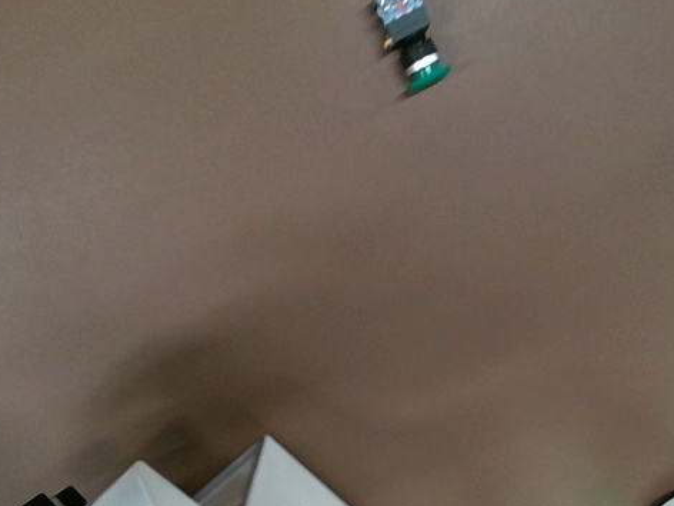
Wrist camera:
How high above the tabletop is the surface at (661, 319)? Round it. Its height is 0 cm.
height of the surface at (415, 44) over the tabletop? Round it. Its height is 2 cm.
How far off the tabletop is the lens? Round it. It's 51 cm up.
